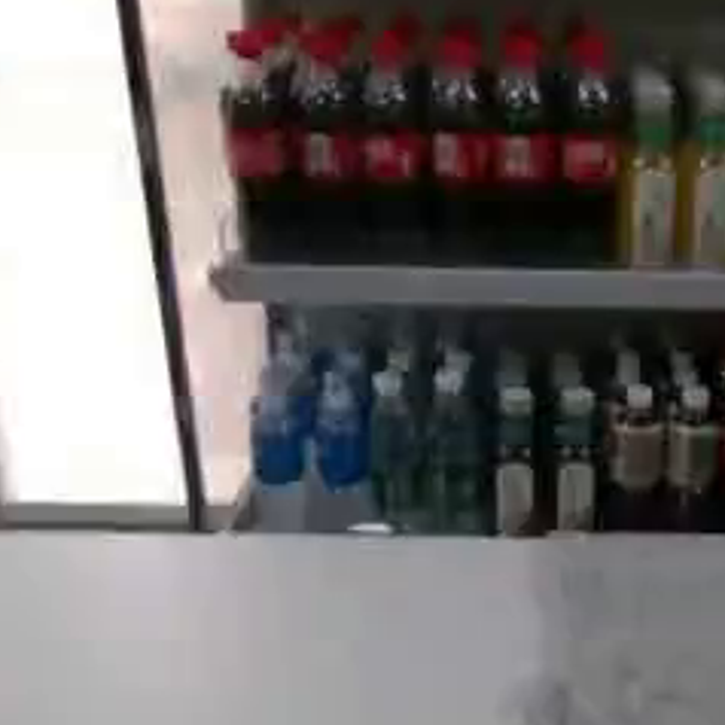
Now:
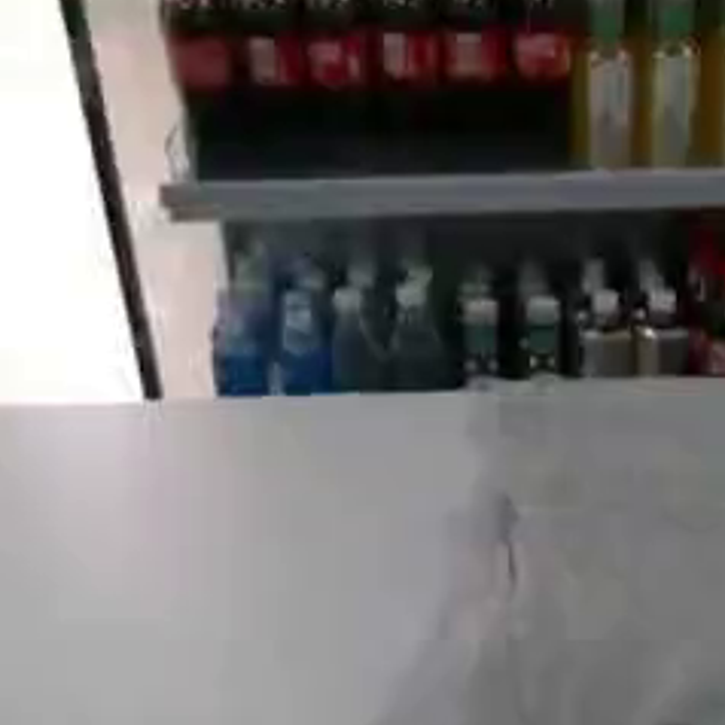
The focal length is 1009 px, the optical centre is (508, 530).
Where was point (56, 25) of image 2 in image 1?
[115, 97]
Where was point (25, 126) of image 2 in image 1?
[79, 190]
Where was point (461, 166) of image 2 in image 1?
[505, 261]
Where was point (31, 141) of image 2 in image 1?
[84, 205]
